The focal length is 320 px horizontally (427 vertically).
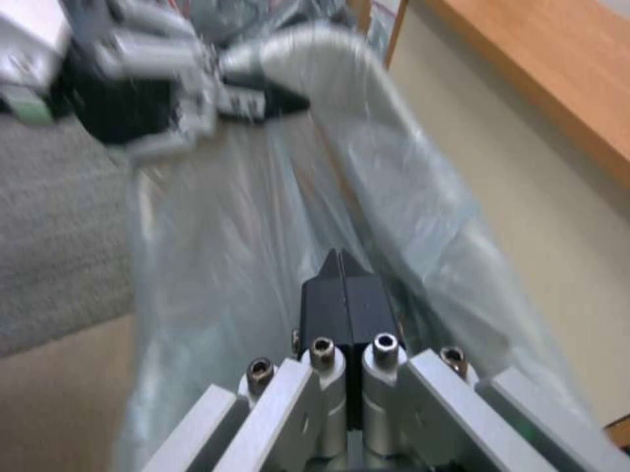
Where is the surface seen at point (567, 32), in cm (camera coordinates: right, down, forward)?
(28.3, -17.3, 35.4)

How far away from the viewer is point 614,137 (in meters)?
0.240

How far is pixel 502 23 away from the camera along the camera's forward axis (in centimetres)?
32.7

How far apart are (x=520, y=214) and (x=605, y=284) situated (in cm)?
8.0

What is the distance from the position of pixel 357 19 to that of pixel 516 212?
79.2 cm

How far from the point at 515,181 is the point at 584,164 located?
0.195 ft

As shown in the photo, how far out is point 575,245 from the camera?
27.9 cm

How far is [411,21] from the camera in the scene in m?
0.384

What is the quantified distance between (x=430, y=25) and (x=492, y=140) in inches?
4.89

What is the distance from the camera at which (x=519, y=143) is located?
0.996 ft

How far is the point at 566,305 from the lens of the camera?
0.296 meters

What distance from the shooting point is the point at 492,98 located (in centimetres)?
31.8

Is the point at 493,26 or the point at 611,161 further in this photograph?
the point at 493,26

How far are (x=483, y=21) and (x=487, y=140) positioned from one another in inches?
3.48

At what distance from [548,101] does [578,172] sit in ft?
0.168

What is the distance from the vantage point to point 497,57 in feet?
0.964

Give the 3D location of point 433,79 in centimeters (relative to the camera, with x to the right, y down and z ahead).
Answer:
(14.0, -14.0, 37.6)

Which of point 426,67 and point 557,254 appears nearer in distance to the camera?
point 557,254

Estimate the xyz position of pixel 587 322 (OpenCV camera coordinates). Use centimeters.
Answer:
(24.3, 5.6, 28.2)

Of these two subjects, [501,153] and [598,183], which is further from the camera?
[501,153]

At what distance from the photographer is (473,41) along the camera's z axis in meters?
0.312

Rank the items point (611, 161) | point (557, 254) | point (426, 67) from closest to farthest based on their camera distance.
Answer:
point (611, 161)
point (557, 254)
point (426, 67)

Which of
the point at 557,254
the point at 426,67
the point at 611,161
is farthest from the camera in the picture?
the point at 426,67
